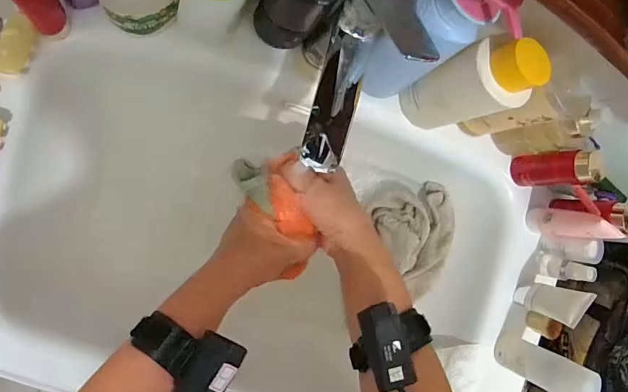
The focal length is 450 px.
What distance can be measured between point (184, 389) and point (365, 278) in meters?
0.187

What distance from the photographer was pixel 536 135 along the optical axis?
0.460 meters

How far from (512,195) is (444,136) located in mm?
122

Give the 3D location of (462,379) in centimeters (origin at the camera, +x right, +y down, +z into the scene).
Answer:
(20.2, 23.0, 52.2)

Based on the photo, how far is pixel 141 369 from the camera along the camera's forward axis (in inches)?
12.09

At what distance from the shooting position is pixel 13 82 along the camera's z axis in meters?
0.377

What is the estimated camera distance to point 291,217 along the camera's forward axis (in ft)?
1.385

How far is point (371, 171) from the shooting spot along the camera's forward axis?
2.054 ft

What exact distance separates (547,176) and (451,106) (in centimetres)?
16.4

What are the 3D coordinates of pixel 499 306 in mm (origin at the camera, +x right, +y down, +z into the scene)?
(249, 135, 539)

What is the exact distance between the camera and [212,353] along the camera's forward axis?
314 mm

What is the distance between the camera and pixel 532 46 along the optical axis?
325mm

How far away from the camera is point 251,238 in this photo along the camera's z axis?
1.321 ft

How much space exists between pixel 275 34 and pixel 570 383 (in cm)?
47.6

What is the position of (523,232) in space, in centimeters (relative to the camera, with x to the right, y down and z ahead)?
(28.0, 3.8, 54.4)

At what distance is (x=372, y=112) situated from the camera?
53.6 centimetres
